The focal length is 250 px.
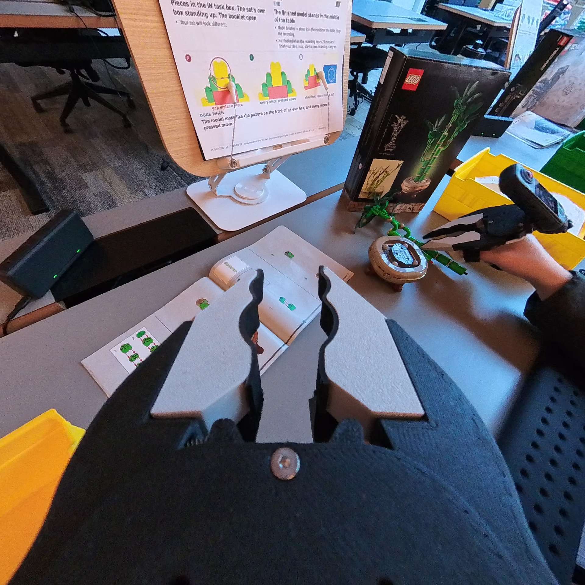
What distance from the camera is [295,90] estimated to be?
0.378m

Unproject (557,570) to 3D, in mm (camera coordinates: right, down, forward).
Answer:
(264, 278, 245)

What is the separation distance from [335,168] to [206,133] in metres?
0.426

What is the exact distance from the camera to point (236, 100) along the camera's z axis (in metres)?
0.331

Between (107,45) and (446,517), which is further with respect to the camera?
(107,45)

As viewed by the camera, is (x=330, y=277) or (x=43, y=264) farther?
(x=43, y=264)

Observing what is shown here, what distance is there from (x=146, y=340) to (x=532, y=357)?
0.605m

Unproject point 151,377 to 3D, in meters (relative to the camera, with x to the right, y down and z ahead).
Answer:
(-0.042, 0.025, 0.072)

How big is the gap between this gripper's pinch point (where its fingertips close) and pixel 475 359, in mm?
397

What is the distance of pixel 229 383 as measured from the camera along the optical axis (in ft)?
0.232

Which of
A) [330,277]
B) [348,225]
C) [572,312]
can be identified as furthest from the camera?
[348,225]

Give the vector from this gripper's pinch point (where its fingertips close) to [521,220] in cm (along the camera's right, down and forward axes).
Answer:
(35.6, -9.8, 22.8)

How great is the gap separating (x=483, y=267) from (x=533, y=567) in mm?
614

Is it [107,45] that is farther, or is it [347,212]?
[107,45]

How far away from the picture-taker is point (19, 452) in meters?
0.191

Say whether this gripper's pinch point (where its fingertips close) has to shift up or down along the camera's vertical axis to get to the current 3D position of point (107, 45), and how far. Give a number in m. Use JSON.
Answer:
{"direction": "up", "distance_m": 1.032}

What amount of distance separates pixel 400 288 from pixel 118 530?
45.8cm

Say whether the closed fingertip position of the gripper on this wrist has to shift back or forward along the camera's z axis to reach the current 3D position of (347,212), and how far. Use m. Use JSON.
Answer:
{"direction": "forward", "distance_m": 0.407}

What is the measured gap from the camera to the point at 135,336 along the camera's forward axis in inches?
13.09

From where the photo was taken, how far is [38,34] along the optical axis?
37.09 inches

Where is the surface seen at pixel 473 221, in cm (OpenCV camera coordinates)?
(32.7, -12.9, 44.4)

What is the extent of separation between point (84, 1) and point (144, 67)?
4.382 ft

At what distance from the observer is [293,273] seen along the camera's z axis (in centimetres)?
43.4

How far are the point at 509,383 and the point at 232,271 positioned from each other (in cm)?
46.2

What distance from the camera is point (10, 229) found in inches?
48.89

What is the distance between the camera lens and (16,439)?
18.0 cm

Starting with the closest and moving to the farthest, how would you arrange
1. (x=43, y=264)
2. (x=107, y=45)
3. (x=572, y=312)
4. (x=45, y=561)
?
(x=45, y=561)
(x=43, y=264)
(x=572, y=312)
(x=107, y=45)
